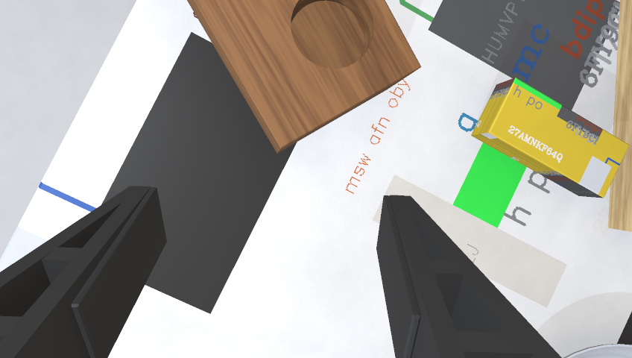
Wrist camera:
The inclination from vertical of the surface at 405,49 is 90°.
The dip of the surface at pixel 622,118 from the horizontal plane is 90°.
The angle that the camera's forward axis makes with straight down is 7°.
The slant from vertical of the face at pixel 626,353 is 58°.
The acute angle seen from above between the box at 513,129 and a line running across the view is 27°.
